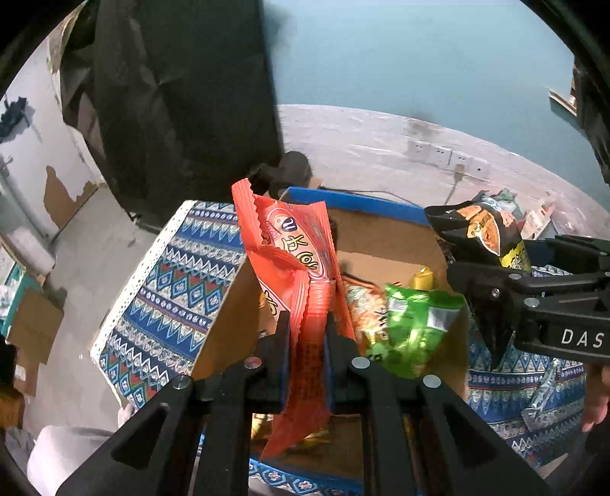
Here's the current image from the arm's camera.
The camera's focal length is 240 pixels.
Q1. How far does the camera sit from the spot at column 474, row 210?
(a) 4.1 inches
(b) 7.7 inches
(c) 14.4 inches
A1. (a) 4.1 inches

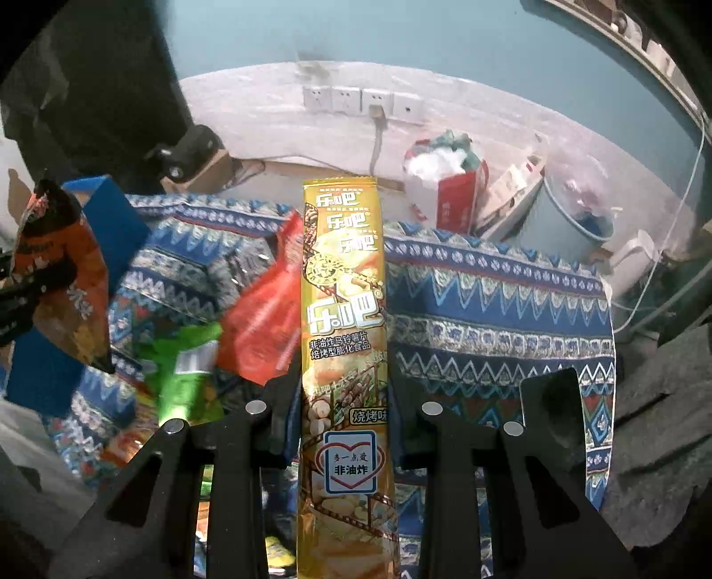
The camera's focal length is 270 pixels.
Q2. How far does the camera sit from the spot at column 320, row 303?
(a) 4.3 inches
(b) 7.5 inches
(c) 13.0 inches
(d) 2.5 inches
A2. (a) 4.3 inches

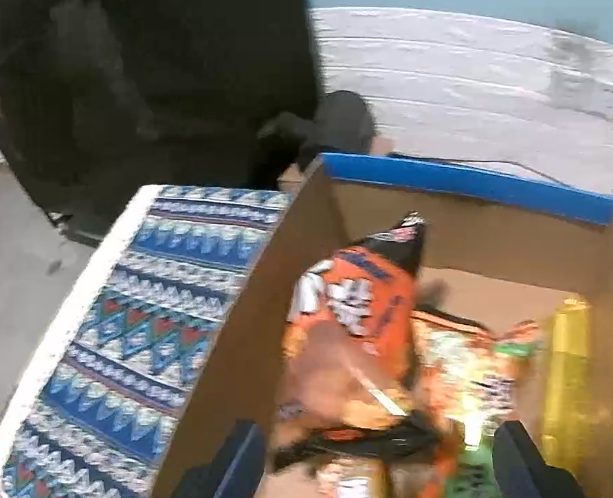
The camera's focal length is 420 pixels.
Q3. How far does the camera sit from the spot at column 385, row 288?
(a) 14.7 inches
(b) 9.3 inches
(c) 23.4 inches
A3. (b) 9.3 inches

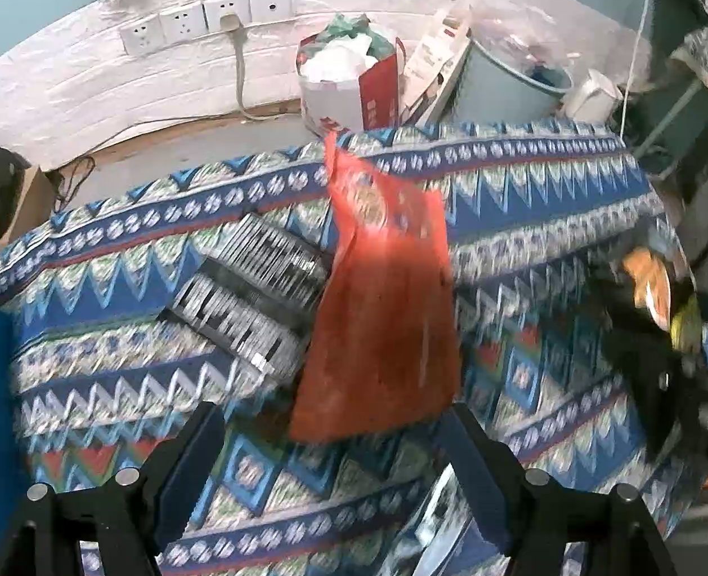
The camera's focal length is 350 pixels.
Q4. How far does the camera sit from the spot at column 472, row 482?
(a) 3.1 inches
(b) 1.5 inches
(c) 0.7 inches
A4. (a) 3.1 inches

